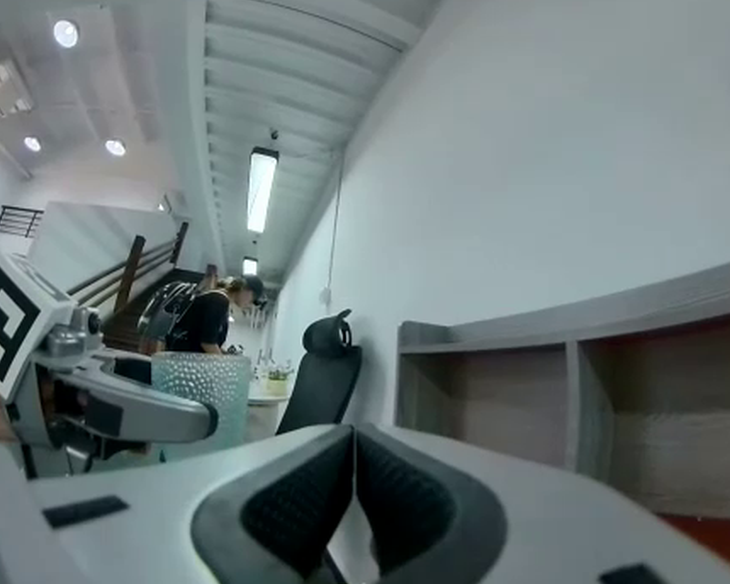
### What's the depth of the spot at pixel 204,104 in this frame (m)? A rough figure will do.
1.39 m

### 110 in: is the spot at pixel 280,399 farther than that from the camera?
no

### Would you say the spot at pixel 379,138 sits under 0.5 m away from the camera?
no

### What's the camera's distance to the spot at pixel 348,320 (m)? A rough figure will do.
1.11 m

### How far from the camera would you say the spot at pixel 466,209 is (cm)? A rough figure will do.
56 cm

